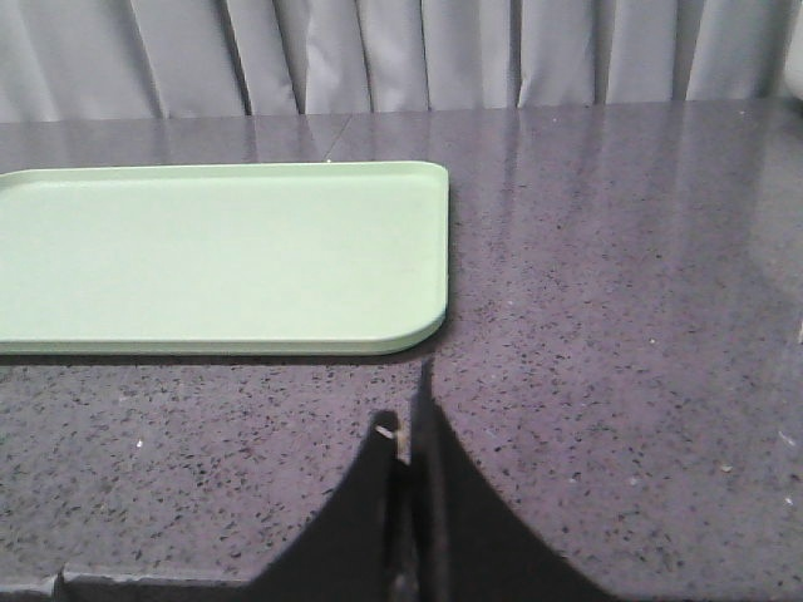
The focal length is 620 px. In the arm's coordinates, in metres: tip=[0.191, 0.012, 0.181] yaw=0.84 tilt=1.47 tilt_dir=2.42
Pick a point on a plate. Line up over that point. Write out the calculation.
Plate: at (227, 257)
Where the gripper would land: below the image
Offset right in the image ≈ -0.114 m
Offset up in the image ≈ 0.255 m
Image right, in the arm's axes = (cos(yaw), sin(yaw)) = (cos(0.84), sin(0.84)) = (0.667, 0.745)
Image up, in the arm's axes = (-sin(yaw), cos(yaw)) = (-0.745, 0.667)
Move = offset right · image right + offset up · image up = -0.114 · (0.667, 0.745) + 0.255 · (-0.745, 0.667) = (-0.266, 0.085) m
Target = tip + move = (0.191, 0.012) + (-0.266, 0.085) = (-0.075, 0.097) m
Distance to move = √((-0.266)² + 0.085²) = 0.279 m
Lined up already (within 0.02 m)? 0.279 ≥ 0.02, so no
